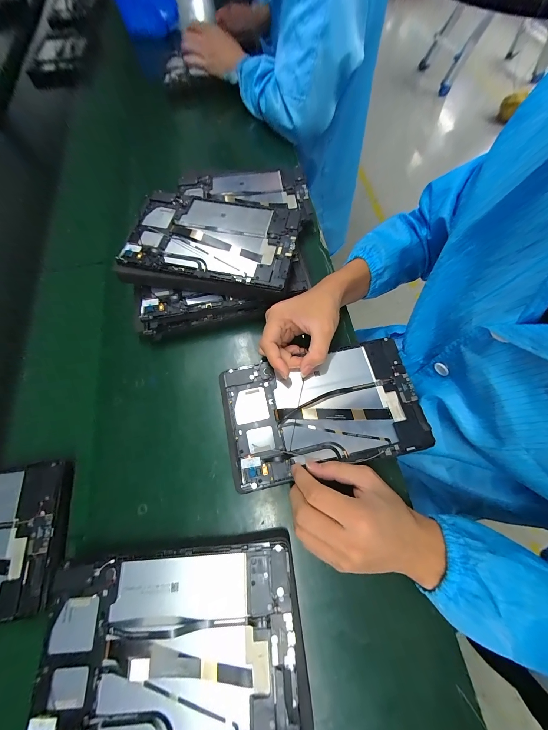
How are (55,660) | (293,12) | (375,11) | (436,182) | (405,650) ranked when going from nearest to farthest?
1. (55,660)
2. (405,650)
3. (436,182)
4. (293,12)
5. (375,11)

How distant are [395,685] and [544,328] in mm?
366

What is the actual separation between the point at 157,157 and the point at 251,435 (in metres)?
0.747

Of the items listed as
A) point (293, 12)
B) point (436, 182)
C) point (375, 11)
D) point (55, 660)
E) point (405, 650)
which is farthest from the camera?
point (375, 11)

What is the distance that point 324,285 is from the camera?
0.341m

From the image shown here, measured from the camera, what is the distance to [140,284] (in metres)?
0.354

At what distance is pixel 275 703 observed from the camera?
218mm

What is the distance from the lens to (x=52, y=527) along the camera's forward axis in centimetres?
27.6

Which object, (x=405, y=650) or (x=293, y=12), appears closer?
(x=405, y=650)

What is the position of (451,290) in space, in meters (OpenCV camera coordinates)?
(0.206, -0.087, 0.284)

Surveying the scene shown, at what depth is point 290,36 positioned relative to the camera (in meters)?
0.440

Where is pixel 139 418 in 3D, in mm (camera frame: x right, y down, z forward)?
(-191, 76, 348)

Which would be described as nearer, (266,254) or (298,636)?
(298,636)

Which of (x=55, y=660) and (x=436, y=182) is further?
(x=436, y=182)

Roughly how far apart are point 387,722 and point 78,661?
0.993 feet

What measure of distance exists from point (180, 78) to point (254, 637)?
1032 millimetres

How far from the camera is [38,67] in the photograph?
0.629 meters

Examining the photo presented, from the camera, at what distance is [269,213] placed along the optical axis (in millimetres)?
368

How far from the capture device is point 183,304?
1.142 ft

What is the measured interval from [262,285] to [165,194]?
0.760 ft

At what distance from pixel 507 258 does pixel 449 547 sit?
282 millimetres

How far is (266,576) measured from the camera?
25.1cm

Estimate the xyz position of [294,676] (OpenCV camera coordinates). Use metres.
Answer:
(0.019, 0.287, 0.225)
